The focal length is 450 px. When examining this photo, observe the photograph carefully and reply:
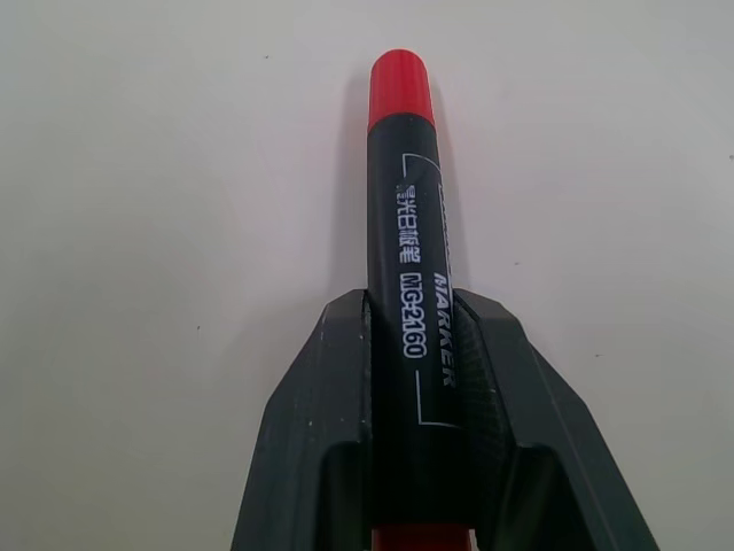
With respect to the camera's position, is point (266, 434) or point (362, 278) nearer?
point (266, 434)

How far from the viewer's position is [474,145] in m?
0.124

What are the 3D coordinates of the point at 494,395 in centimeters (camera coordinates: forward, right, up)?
(6.2, 1.8, -1.7)

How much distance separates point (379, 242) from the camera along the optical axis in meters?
0.094

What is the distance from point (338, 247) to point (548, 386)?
0.202 feet

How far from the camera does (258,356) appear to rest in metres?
0.099

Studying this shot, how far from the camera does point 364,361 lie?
67mm

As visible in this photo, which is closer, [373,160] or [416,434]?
[416,434]

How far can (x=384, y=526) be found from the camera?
7.1 cm

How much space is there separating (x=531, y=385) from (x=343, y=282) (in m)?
0.054

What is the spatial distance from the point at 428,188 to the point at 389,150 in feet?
0.044

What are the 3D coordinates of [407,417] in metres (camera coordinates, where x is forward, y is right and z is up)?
(0.075, 0.008, -0.024)

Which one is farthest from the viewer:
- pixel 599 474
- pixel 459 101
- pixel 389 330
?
pixel 459 101

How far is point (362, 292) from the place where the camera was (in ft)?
0.302

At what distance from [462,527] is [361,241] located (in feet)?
0.215

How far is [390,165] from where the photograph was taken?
101mm

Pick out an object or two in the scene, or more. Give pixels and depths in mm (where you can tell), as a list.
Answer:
- bare worktop (139,230)
- red marker (407,264): 88 mm

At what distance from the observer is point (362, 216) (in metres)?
0.115
